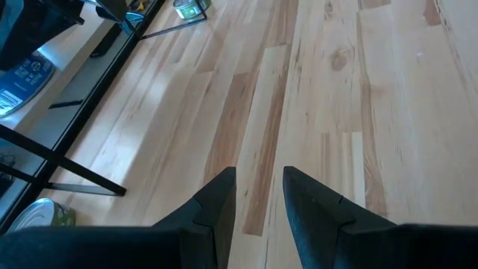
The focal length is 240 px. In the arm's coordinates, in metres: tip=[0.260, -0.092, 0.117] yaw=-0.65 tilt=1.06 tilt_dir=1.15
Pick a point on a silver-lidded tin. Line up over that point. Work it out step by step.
Silver-lidded tin: at (45, 213)
Going straight down, the gripper lands at: (311, 246)
Offset right in the image ≈ -0.336 m
Offset up in the image ≈ 0.065 m
Image right, in the arm's axes = (cos(yaw), sin(yaw)) = (cos(-0.65), sin(-0.65)) = (0.796, -0.605)
Image up, in the arm's axes = (-sin(yaw), cos(yaw)) = (0.605, 0.796)
Move = offset right * image right + offset up * image up = -0.336 * (0.796, -0.605) + 0.065 * (0.605, 0.796) = (-0.228, 0.255) m
New position = tip + move = (0.260, -0.092) + (-0.228, 0.255) = (0.032, 0.163) m
Length of the move = sqrt((-0.228)^2 + 0.255^2) = 0.342 m
Lined up before moving (within 0.02 m)? 0.342 >= 0.02, so no
